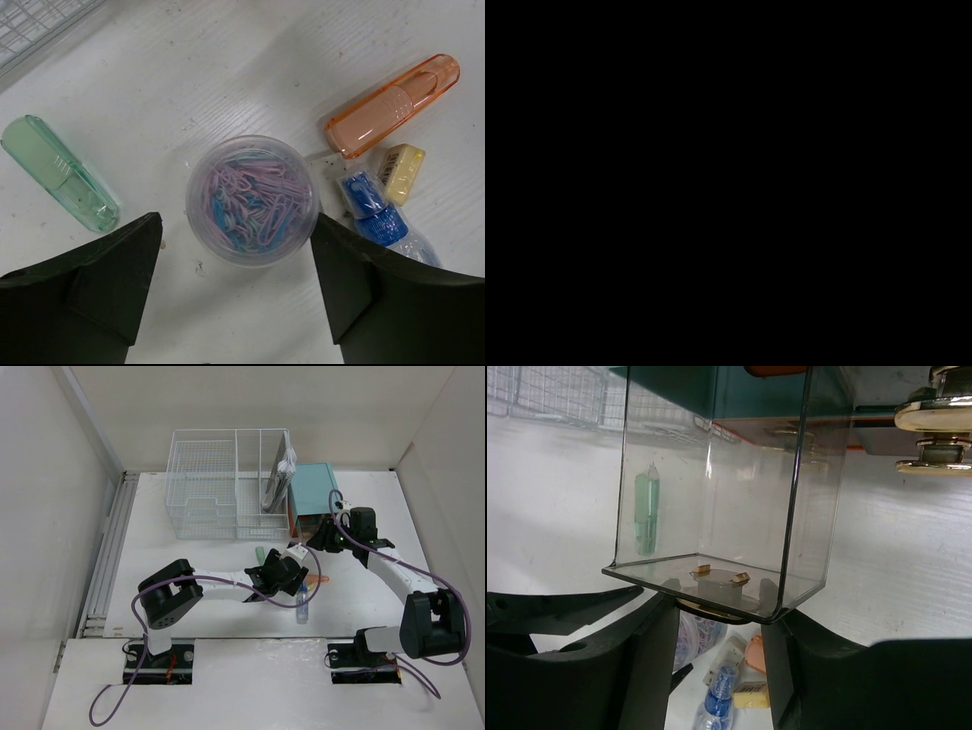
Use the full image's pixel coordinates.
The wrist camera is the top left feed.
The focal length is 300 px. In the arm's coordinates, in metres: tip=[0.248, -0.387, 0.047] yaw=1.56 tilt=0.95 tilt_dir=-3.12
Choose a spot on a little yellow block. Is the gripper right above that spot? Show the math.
Little yellow block: at (401, 173)
Where the gripper would land: (233, 218)
Gap right in the picture ≈ 0.090 m
Gap up in the picture ≈ 0.022 m
Picture right, in the arm's axes = (cos(yaw), sin(yaw)) = (cos(1.56), sin(1.56)) = (0.011, 1.000)
Picture up, in the arm's axes = (-sin(yaw), cos(yaw)) = (-1.000, 0.011)
Move = gap right × picture right + gap up × picture up = 0.090 × (0.011, 1.000) + 0.022 × (-1.000, 0.011) = (-0.021, 0.090) m
Goal = tip + move = (0.248, -0.387) + (-0.021, 0.090) = (0.227, -0.297) m
Length of the move = √((-0.021)² + 0.090²) = 0.092 m
Lined up (within 0.02 m)? 0.092 ≥ 0.02, so no
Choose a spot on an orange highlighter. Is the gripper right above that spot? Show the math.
Orange highlighter: at (393, 105)
Where the gripper would land: (233, 218)
Gap right in the picture ≈ 0.090 m
Gap up in the picture ≈ 0.062 m
Picture right, in the arm's axes = (cos(yaw), sin(yaw)) = (cos(1.56), sin(1.56)) = (0.011, 1.000)
Picture up, in the arm's axes = (-sin(yaw), cos(yaw)) = (-1.000, 0.011)
Move = gap right × picture right + gap up × picture up = 0.090 × (0.011, 1.000) + 0.062 × (-1.000, 0.011) = (-0.061, 0.091) m
Goal = tip + move = (0.248, -0.387) + (-0.061, 0.091) = (0.187, -0.296) m
Length of the move = √((-0.061)² + 0.091²) = 0.110 m
Lined up (within 0.02 m)? 0.110 ≥ 0.02, so no
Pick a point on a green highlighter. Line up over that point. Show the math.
Green highlighter: at (61, 184)
Where the gripper would land: (233, 218)
Gap right in the picture ≈ -0.104 m
Gap up in the picture ≈ 0.020 m
Picture right, in the arm's axes = (cos(yaw), sin(yaw)) = (cos(1.56), sin(1.56)) = (0.011, 1.000)
Picture up, in the arm's axes = (-sin(yaw), cos(yaw)) = (-1.000, 0.011)
Move = gap right × picture right + gap up × picture up = -0.104 × (0.011, 1.000) + 0.020 × (-1.000, 0.011) = (-0.021, -0.104) m
Goal = tip + move = (0.248, -0.387) + (-0.021, -0.104) = (0.227, -0.491) m
Length of the move = √((-0.021)² + (-0.104)²) = 0.106 m
Lined up to begin with (within 0.02 m)? 0.106 ≥ 0.02, so no
